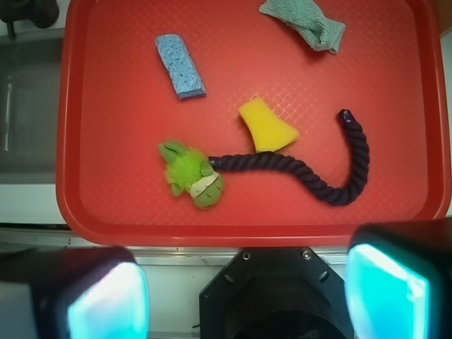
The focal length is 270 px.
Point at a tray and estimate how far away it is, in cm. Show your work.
Location: (123, 136)
Endpoints: (60, 104), (445, 104)
Size in the image = 445 − 60 = 385 px
Real size ≈ 39.4 cm
Distance = focal length × real size ÷ size in the image = 270 × 39.4 ÷ 385 = 27.6 cm
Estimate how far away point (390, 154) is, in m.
0.28
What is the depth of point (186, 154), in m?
0.24
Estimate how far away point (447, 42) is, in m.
0.30
